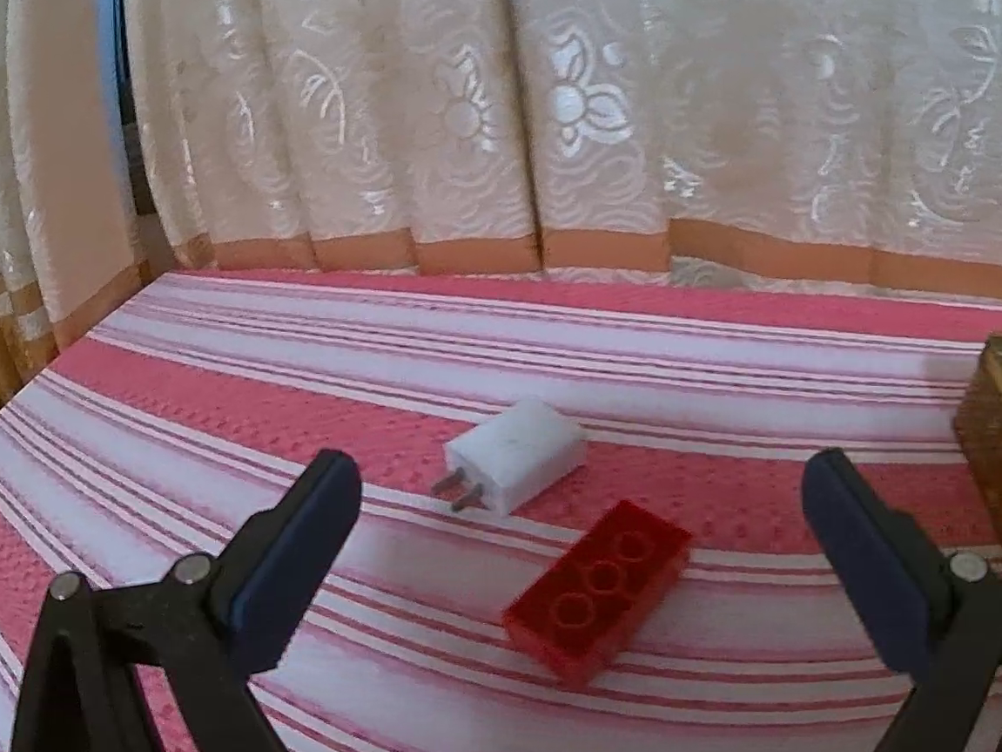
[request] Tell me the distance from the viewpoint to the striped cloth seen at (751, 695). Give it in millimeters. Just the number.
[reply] 126
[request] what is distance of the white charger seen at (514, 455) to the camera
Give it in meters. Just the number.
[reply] 0.200
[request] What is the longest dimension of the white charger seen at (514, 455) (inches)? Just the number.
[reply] 2.3
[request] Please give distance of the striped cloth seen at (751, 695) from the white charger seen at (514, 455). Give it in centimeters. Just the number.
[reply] 12.5
